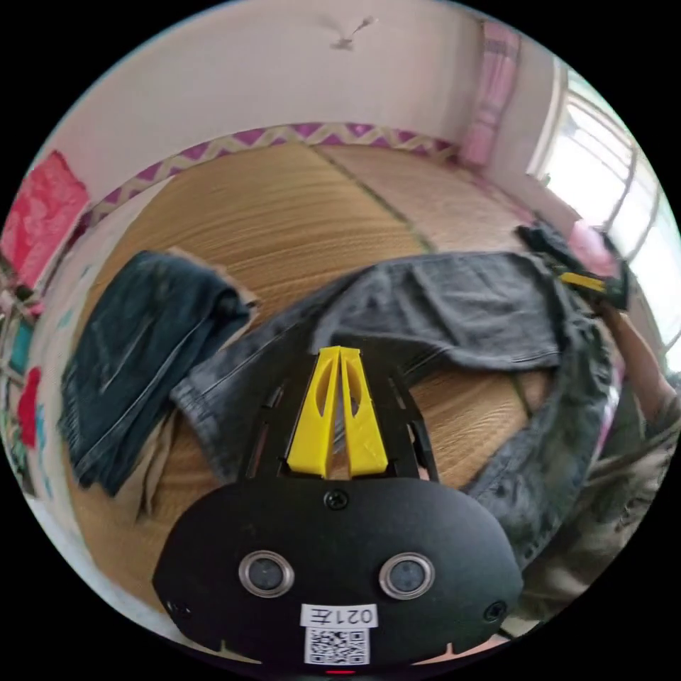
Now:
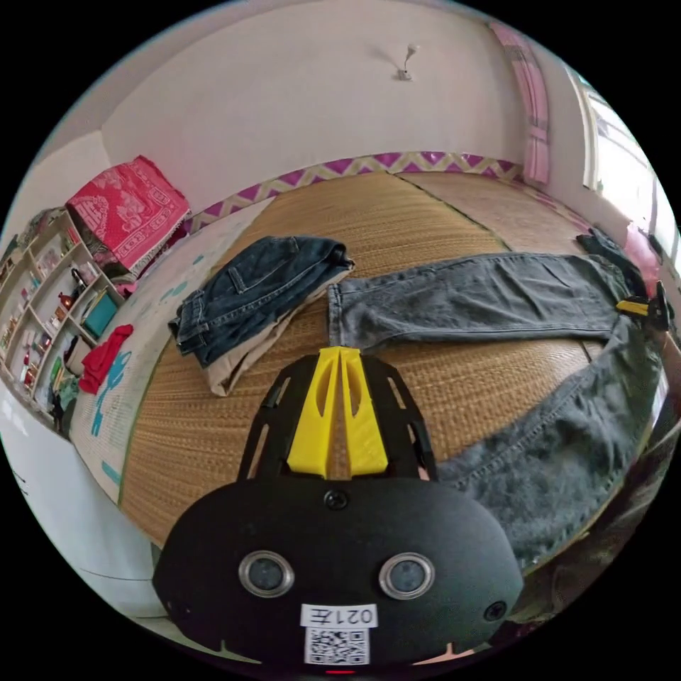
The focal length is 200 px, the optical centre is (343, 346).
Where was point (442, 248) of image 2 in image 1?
[341, 252]
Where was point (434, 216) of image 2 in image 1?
[341, 201]
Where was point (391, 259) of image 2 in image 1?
[271, 275]
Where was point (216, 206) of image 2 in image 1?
[115, 193]
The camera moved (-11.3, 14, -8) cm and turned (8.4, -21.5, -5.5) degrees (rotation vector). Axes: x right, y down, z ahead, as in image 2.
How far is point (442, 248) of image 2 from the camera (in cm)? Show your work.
Match in image 1: (341, 252)
Lens distortion: too large to triangulate
Depth ≈ 49.7 cm
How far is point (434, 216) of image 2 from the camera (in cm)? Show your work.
Match in image 1: (341, 201)
Lens distortion: too large to triangulate
Depth ≈ 65.0 cm
